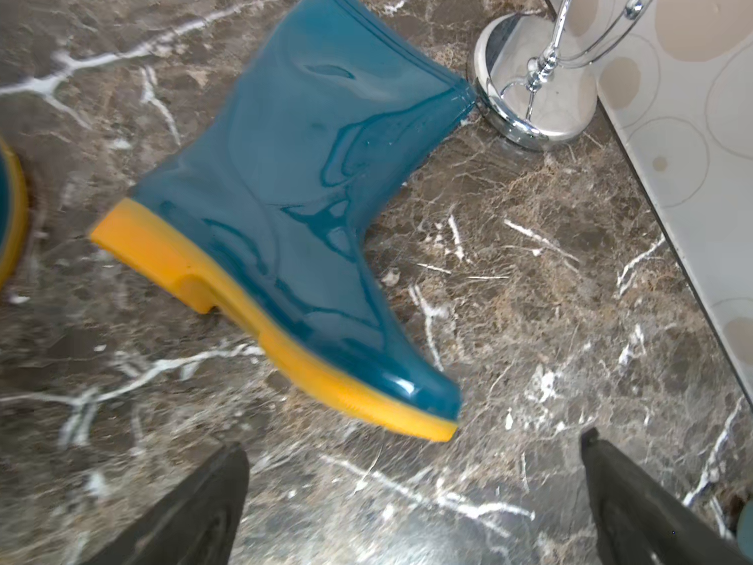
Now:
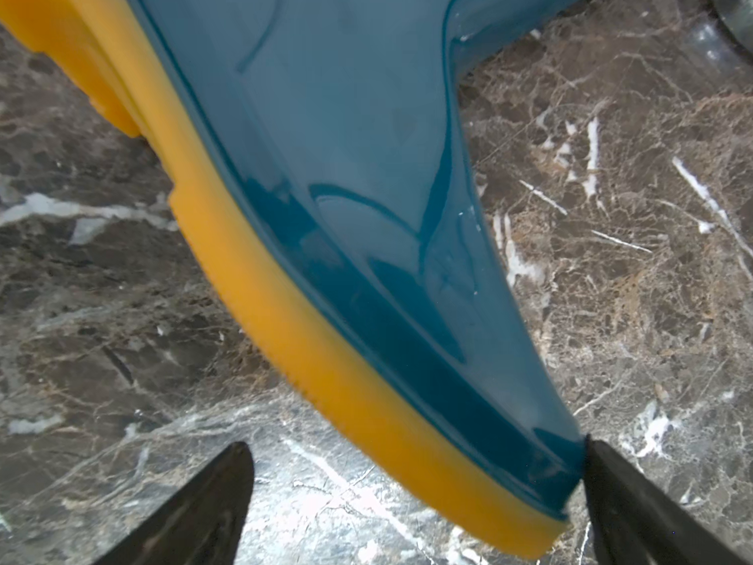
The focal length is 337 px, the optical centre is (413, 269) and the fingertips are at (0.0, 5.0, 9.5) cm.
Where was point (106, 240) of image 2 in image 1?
[200, 372]
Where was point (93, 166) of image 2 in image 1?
[186, 335]
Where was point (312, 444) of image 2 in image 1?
[338, 454]
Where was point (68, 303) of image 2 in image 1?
[187, 414]
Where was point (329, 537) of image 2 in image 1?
[362, 508]
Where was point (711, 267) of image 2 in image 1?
[549, 273]
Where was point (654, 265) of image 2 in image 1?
[513, 283]
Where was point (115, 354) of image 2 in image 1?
[216, 434]
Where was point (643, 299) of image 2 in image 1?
[512, 305]
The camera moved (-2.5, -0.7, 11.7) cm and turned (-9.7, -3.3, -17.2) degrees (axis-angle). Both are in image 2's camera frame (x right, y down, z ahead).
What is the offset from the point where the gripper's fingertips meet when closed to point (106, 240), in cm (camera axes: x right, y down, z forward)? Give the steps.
Same point in image 1: (200, 372)
Lens distortion: small
Without the rotation = (200, 372) rotated by (9.7, 3.3, 17.2) degrees = (219, 250)
Shift in x = 219 - 106 = 113 px
Pixels from centre = 219 - 413 = -194 px
Depth = (focal length * move right - pixels from centre * move ahead) / shift = (337 * (-2.5) - (-194) * 11.7) / 113 = (-842.5 - (-2269.8)) / 113 = 1427.3 / 113 = 12.6 cm
Right of the camera ≈ -11.6 cm
Down from the camera ≈ -1.0 cm
From the fingertips = (right, down, depth) - fingertips = (-11.6, -1.0, 12.6) - (0.0, 5.0, 9.5) = (-11.6, -6.0, 3.1) cm
If I closed now, would that point be between the fingertips? no
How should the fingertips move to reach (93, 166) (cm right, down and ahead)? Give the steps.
Same point in image 1: (186, 335)
Lens distortion: small
Without the rotation = (186, 335) rotated by (9.7, 3.3, 17.2) degrees = (213, 212)
Shift in x = 213 - 93 = 120 px
Pixels from centre = 213 - 413 = -200 px
Depth = (focal length * move right - pixels from centre * move ahead) / shift = (337 * (-2.5) - (-200) * 11.7) / 120 = (-842.5 - (-2340)) / 120 = 1497.5 / 120 = 12.5 cm
Right of the camera ≈ -11.9 cm
Down from the camera ≈ -3.6 cm
From the fingertips = (right, down, depth) - fingertips = (-11.9, -3.6, 12.5) - (0.0, 5.0, 9.5) = (-11.9, -8.6, 3.0) cm
If I closed now, would that point be between the fingertips? no
